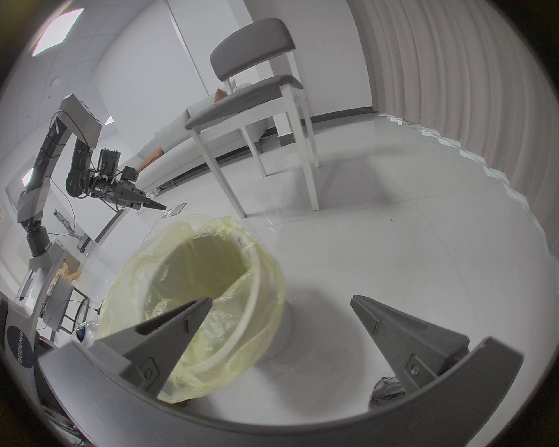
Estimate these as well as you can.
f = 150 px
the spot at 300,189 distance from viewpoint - 0.687 metres
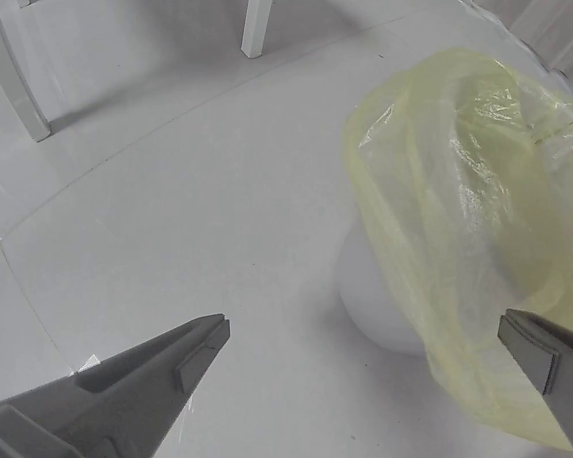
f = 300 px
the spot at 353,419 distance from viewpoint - 0.289 metres
